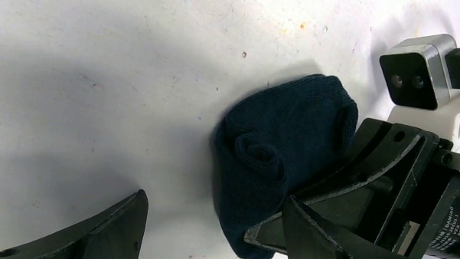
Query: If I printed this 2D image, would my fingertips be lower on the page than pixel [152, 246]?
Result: No.
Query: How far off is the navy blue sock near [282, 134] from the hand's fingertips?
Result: Estimated at 63mm.
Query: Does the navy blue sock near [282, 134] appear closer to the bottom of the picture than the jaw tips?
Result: No.
